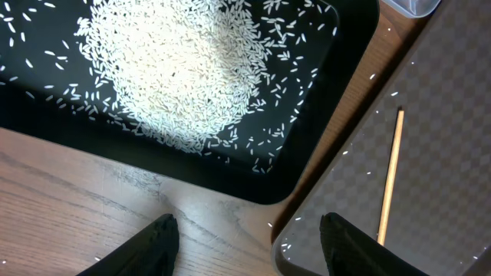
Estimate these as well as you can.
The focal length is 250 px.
### What about the black tray at (33, 117), within 130 mm of the jaw tips?
A: No
B: Yes
A

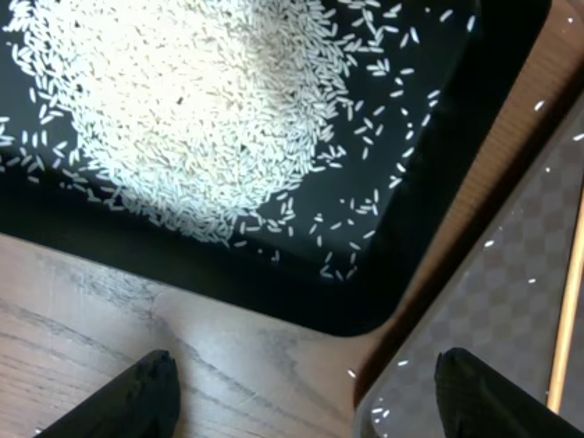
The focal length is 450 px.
### What about the black tray at (465, 61), within 280 mm of the jaw tips?
A: Yes
B: No
A

